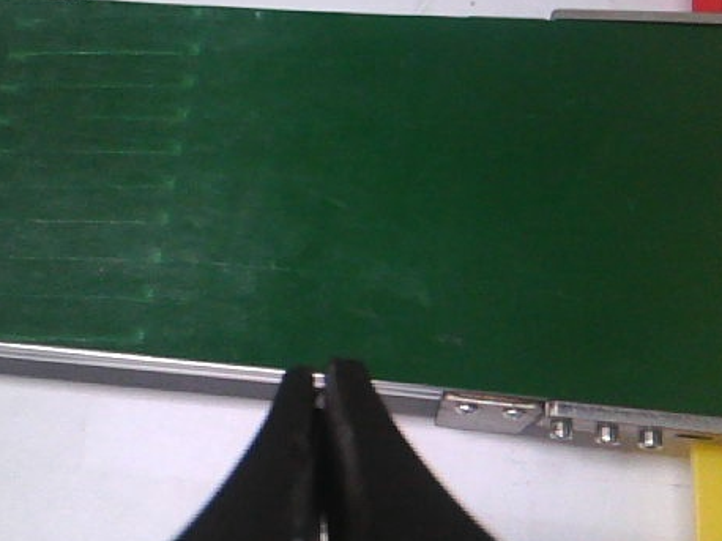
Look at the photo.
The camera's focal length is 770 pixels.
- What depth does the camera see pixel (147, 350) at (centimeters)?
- Somewhere near 27.3 cm.
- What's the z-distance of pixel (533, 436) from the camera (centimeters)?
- 32.6 cm.
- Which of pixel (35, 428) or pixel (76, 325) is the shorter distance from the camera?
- Pixel (76, 325) is closer to the camera.
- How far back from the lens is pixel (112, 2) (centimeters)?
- Somewhere near 31.7 cm.
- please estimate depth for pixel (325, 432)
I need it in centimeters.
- I'd estimate 9.4 cm.
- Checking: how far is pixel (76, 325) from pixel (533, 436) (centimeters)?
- It comes to 18.4 cm.
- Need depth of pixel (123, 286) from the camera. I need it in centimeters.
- Approximately 28.0 cm.
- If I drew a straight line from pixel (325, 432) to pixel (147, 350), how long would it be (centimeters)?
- Roughly 19.2 cm.
